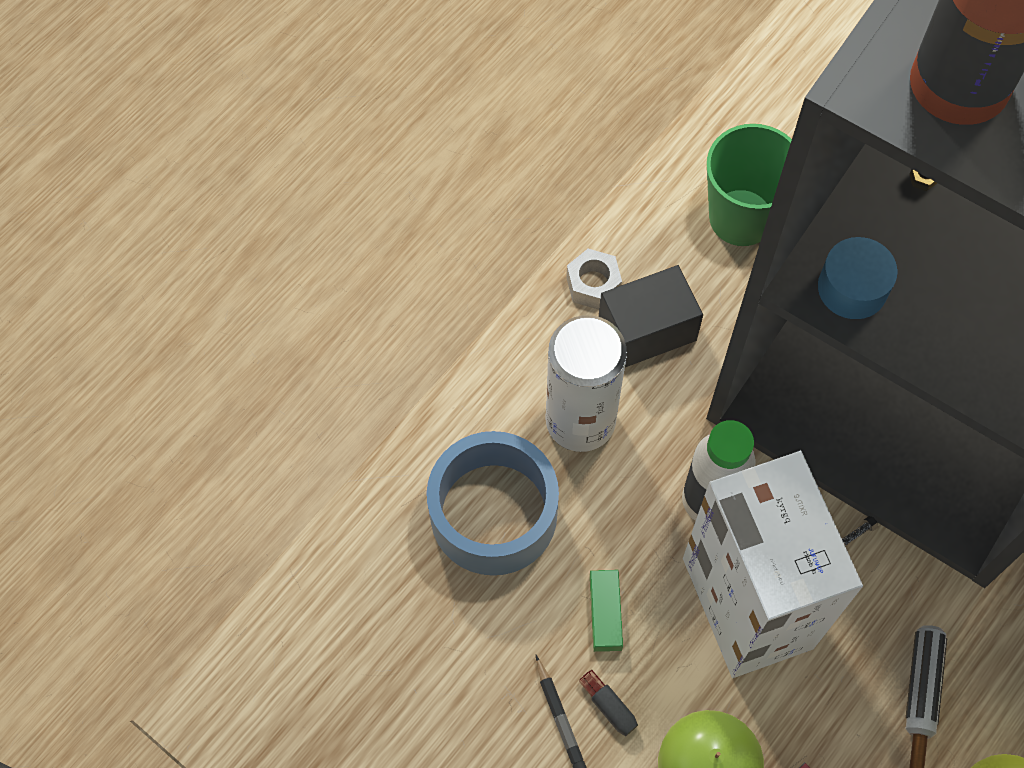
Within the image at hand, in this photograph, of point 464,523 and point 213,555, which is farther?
point 213,555

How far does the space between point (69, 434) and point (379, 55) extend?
723 millimetres

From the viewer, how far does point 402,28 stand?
2262 mm

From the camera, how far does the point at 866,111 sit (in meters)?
0.737

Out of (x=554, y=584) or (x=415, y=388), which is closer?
(x=554, y=584)

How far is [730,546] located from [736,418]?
0.205 m

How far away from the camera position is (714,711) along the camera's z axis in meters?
1.004

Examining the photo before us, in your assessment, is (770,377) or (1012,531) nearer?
(1012,531)

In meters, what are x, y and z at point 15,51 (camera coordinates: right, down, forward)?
(-0.745, -0.499, 2.250)

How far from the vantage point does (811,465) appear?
3.639 ft

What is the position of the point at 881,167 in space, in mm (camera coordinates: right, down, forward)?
(238, -139, 966)

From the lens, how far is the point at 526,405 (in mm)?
1141

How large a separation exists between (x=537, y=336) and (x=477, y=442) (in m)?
0.124

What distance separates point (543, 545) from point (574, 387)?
0.134 m

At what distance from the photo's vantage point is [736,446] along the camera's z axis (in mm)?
1000

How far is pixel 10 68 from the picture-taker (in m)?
2.238

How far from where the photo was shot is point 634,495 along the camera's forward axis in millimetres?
1112

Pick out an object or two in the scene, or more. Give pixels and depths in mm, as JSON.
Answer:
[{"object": "block", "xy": [606, 610], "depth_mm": 1062}, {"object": "bottle", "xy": [717, 461], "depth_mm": 1003}]
